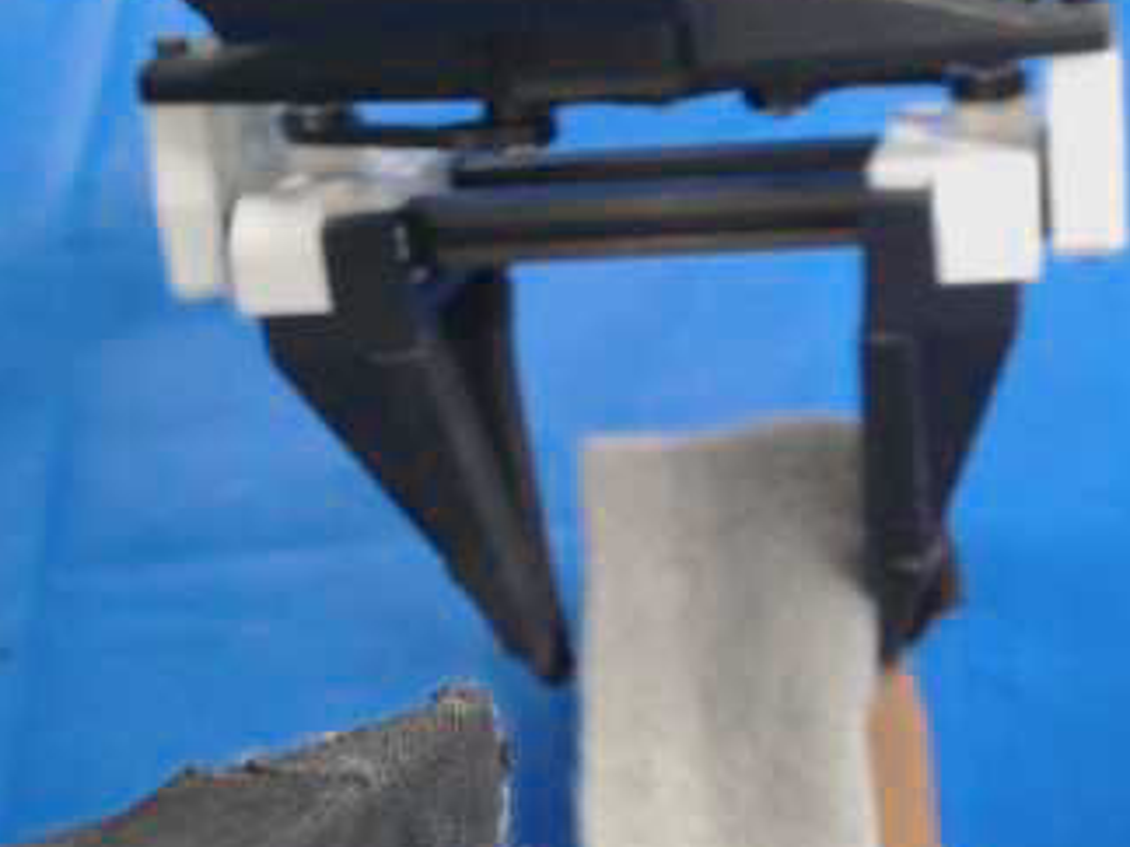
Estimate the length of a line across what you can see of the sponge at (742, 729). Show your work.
Physical size ~ 5.5 cm
Opposite edges: (581, 734), (924, 724)
Size in the image = sqrt((924 - 581)**2 + (734 - 724)**2) = 343 px
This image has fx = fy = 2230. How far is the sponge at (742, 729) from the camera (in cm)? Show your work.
Distance from the camera = focal length * physical size / size in the image = 2230 * 5.5 / 343 = 35.8 cm
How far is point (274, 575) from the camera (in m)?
0.44
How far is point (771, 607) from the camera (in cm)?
35.0
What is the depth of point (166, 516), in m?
0.45
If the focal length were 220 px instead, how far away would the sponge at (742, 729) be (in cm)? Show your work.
Distance from the camera = focal length * physical size / size in the image = 220 * 5.5 / 343 = 3.5 cm
